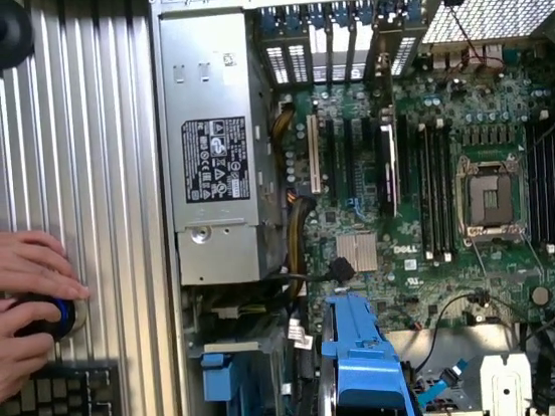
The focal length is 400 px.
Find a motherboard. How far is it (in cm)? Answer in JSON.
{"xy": [452, 210], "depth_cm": 44.8}
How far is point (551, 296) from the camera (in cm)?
44.9
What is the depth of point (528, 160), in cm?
44.7
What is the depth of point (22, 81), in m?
0.480
